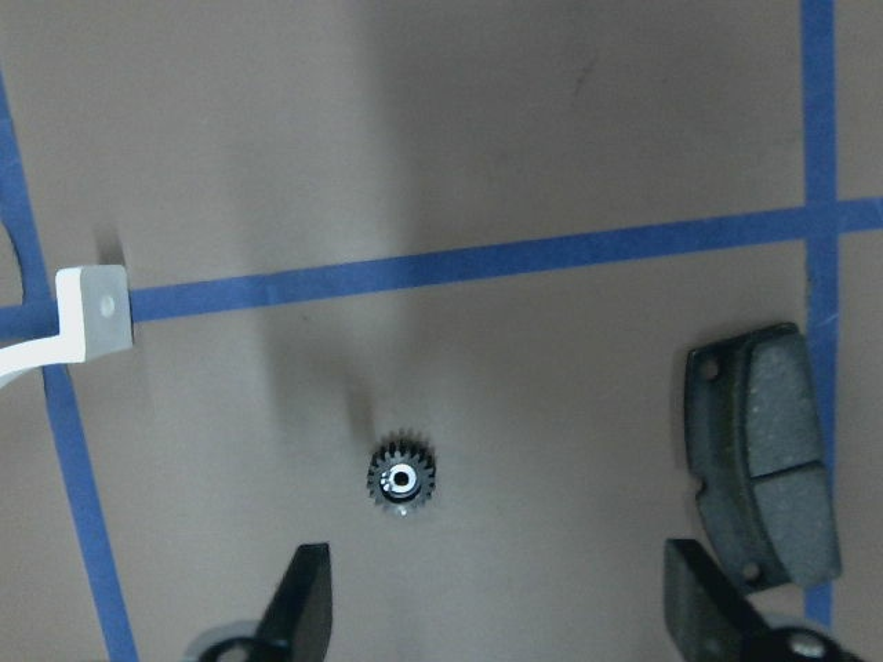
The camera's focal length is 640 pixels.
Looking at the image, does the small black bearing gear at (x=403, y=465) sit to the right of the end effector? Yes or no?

no

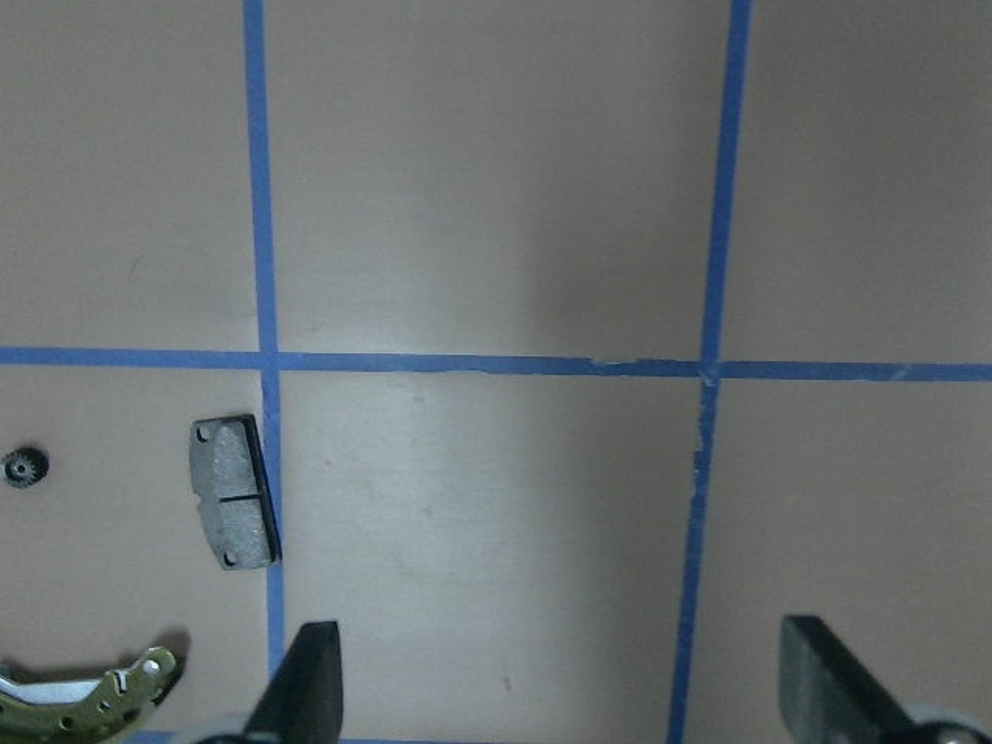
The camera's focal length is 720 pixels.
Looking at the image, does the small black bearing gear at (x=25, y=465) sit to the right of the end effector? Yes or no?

no

